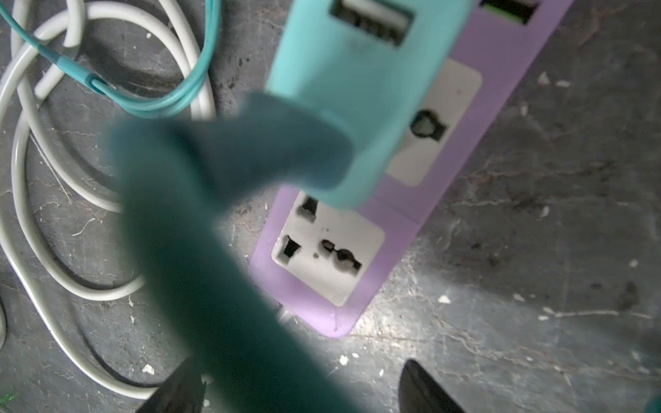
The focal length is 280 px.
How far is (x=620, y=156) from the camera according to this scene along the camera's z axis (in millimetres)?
103

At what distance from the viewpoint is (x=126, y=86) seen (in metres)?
0.150

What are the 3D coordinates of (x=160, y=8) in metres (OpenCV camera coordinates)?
(-0.086, -0.094, 0.135)

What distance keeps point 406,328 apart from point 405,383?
4.6 centimetres

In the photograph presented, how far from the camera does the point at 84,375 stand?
223mm

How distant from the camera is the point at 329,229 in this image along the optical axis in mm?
103

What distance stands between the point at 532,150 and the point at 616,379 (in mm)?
87

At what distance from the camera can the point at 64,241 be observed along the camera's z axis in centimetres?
19.5

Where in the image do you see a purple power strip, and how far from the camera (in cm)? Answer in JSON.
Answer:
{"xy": [399, 220], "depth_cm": 9.6}

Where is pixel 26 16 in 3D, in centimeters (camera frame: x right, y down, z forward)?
(-18.1, -10.6, 14.9)

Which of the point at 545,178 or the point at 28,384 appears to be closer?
the point at 545,178

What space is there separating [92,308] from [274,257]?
194mm

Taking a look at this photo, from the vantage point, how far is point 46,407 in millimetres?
257

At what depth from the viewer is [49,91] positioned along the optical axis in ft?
0.541

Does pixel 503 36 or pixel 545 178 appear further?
pixel 545 178

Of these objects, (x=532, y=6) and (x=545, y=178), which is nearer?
(x=532, y=6)

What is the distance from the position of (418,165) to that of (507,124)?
0.136 feet

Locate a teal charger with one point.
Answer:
(373, 69)

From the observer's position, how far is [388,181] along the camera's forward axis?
94 mm
